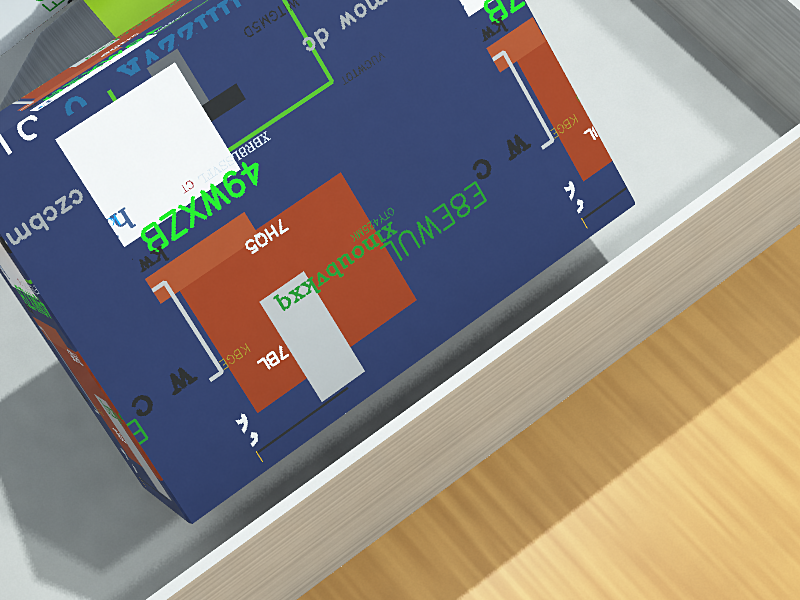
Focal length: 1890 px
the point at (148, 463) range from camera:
67.6 cm
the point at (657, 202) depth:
79.4 cm
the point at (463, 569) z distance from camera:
72.3 cm
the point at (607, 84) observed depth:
82.6 cm
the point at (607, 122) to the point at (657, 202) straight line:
4.6 cm
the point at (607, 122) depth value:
81.6 cm
